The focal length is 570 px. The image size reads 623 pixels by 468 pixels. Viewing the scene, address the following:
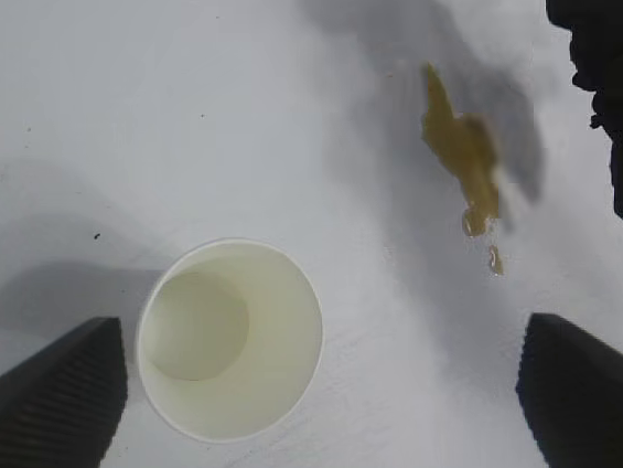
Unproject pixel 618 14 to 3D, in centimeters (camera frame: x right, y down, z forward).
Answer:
(15.6, -11.1, 28.4)

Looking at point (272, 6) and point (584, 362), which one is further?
point (272, 6)

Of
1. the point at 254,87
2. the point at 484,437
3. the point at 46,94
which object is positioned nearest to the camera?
the point at 46,94

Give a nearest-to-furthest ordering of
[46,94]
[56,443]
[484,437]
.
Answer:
[56,443] < [46,94] < [484,437]

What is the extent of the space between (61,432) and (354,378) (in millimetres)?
236

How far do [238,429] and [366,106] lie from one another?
20.3 centimetres

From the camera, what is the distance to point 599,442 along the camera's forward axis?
0.094 m

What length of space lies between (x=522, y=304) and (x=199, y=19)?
26.4 cm

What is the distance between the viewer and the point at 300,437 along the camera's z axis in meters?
0.304

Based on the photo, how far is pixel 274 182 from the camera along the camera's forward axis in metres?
0.312

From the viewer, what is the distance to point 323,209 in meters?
0.322

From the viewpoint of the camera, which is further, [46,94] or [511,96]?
[511,96]

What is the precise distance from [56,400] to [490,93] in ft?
1.135

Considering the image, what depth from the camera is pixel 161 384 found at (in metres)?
0.252

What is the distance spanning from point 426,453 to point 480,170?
0.177m

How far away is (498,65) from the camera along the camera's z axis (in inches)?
15.05

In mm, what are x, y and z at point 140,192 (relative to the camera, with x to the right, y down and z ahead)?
(-84, -20, 284)

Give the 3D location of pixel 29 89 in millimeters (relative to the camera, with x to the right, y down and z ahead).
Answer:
(-131, -67, 269)

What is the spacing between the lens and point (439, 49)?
1.196 feet

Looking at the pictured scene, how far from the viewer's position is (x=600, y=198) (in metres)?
0.406

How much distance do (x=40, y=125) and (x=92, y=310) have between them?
0.089 m

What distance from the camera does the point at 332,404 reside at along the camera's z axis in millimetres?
313
